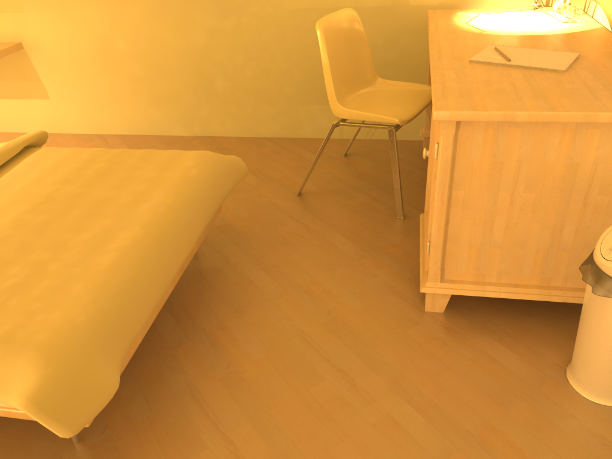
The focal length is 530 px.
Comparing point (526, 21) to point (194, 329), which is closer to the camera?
point (194, 329)

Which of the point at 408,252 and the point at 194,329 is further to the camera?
the point at 408,252

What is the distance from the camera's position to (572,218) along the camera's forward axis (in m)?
1.55

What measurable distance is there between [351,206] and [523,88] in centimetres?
105

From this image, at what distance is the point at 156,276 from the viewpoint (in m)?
1.48

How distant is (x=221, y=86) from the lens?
3.07m

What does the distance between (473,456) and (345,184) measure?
4.99ft

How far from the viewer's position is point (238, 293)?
1.95m

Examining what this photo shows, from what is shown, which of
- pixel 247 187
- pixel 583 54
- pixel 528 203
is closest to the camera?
pixel 528 203

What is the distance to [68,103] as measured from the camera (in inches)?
130

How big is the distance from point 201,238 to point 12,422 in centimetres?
80

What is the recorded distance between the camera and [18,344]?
1166mm

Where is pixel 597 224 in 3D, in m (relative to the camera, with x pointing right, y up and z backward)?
(0.85, 0.01, -1.55)

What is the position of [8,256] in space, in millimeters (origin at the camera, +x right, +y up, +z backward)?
(-822, -73, -1465)

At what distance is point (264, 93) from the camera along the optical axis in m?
3.05

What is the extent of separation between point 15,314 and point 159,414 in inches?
19.4

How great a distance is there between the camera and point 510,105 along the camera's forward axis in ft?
4.63

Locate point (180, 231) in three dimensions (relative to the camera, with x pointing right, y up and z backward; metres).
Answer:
(-0.39, -0.01, -1.63)

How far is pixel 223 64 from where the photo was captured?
3.00 meters

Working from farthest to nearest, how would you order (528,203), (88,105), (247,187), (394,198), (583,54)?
(88,105) → (247,187) → (394,198) → (583,54) → (528,203)

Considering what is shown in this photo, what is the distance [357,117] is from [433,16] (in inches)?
26.0

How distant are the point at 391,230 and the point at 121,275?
1.22m

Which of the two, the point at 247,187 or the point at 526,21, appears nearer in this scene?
the point at 526,21
